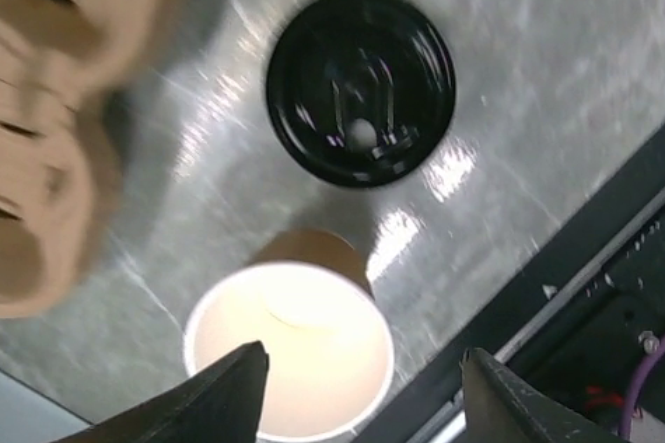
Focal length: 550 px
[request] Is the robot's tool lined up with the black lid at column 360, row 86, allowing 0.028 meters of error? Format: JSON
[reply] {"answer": true}
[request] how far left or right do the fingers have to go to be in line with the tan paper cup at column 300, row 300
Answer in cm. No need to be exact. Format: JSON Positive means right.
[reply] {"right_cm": -5}
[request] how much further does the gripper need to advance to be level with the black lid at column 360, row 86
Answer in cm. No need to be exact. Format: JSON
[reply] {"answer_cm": 16}
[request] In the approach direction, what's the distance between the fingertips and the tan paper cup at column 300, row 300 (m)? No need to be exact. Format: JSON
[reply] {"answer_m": 0.12}
